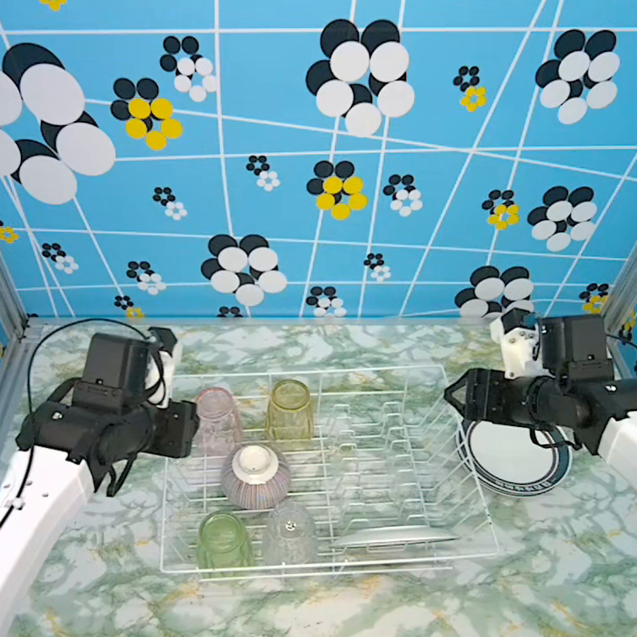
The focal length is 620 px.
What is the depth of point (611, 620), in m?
0.864
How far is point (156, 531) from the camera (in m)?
0.951
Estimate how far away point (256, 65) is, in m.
0.894
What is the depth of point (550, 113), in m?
0.939
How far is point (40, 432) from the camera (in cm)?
54.2
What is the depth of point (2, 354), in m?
1.231
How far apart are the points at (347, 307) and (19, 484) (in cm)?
85.5
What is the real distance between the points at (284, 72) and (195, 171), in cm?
21.3
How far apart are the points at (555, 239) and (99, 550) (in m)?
0.940
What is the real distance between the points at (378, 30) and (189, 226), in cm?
43.7
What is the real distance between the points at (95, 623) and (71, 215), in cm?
66.7
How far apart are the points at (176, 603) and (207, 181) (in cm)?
67.1
